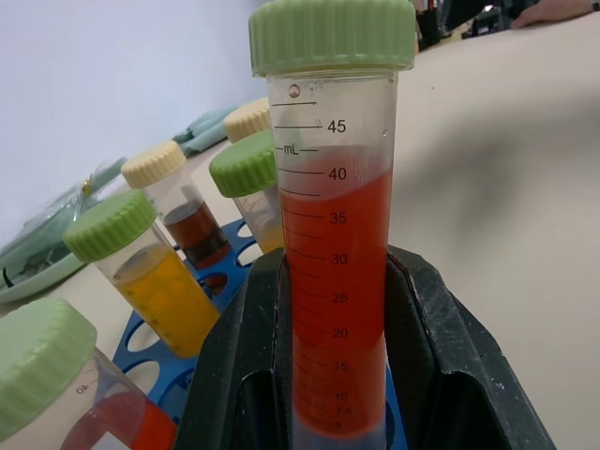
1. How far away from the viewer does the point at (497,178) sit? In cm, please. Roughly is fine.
Maybe 25 centimeters.
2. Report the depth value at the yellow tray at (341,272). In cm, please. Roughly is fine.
There isn't a yellow tray in this view.
